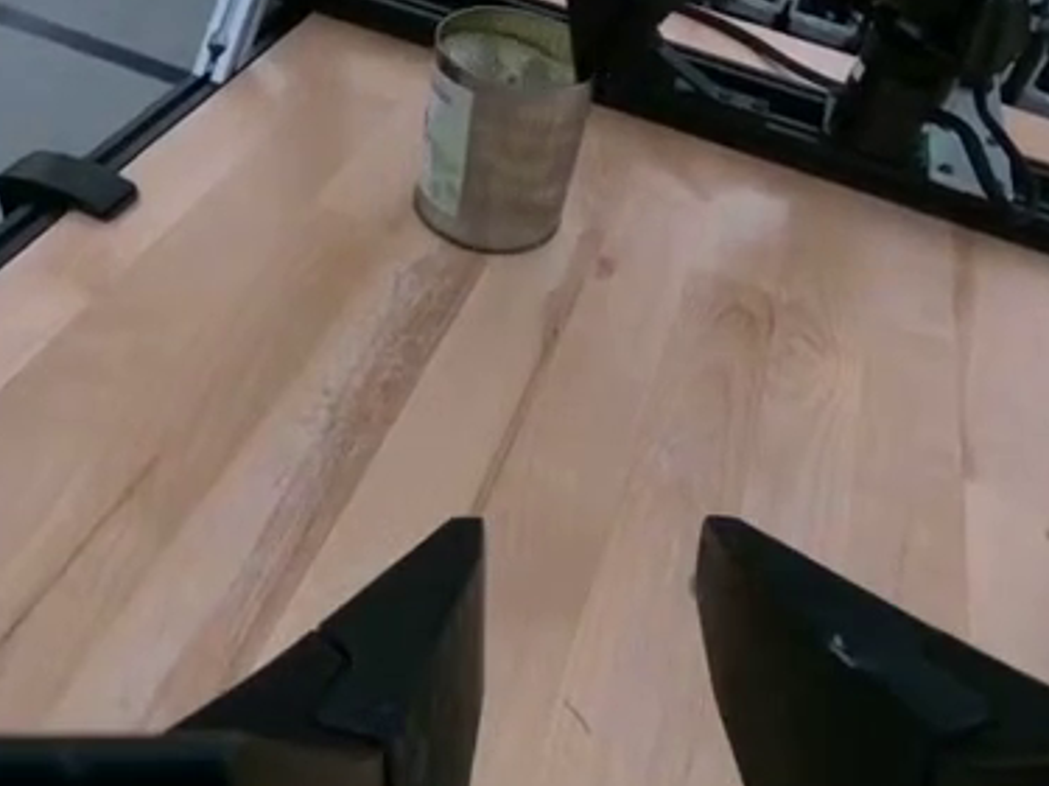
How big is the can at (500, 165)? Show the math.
Physical size ≈ 11.1 cm
Edge pixels: (489, 249), (521, 13)
Apparent size = √((521 - 489)² + (249 - 13)²) = 238 px
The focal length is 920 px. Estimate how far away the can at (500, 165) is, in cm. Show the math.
Depth = focal length · physical size / apparent size = 920 · 11.1 / 238 = 42.9 cm
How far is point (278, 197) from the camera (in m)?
0.455
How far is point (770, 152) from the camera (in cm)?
55.7
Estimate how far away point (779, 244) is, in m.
0.500
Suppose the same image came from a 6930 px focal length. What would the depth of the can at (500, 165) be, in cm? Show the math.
Depth = focal length · physical size / apparent size = 6930 · 11.1 / 238 = 323.2 cm
